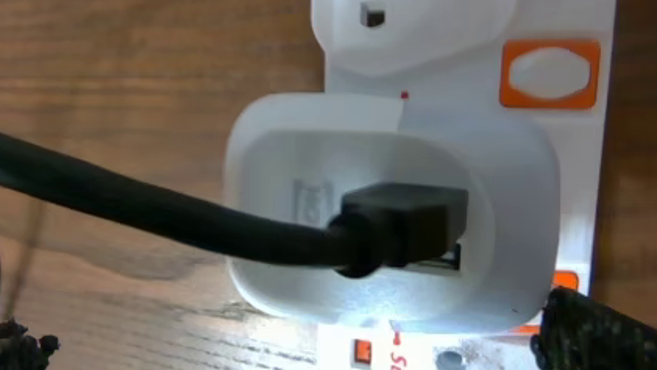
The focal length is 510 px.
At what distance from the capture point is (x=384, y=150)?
0.323 ft

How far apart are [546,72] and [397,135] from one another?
0.046 meters

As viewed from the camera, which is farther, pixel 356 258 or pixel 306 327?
pixel 306 327

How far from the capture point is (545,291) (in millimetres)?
103

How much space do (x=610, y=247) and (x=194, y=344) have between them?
0.142 meters

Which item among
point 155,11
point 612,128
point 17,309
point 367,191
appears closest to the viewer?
point 367,191

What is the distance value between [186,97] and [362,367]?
0.353 ft

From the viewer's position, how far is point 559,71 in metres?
0.120

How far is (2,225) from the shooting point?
21.1cm

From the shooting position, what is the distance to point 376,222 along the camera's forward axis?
0.065 metres

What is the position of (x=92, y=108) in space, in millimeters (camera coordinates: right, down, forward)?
(-93, -30, 189)

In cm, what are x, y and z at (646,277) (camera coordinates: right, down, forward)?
(8.5, 2.5, 14.8)

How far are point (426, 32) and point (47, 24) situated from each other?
15.5 centimetres

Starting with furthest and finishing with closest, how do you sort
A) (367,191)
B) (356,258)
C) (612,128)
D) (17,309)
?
(17,309) > (612,128) > (367,191) > (356,258)

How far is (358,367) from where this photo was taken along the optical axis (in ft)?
0.477

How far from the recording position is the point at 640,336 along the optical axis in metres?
0.078

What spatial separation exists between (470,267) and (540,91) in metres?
0.048

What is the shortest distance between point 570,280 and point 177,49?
14.1 centimetres

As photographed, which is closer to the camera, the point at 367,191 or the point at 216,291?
the point at 367,191

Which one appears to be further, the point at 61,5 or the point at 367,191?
the point at 61,5

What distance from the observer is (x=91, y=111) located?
190 mm

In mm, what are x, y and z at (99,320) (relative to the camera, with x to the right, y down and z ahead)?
(-96, 57, 202)

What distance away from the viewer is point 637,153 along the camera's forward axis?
144 mm
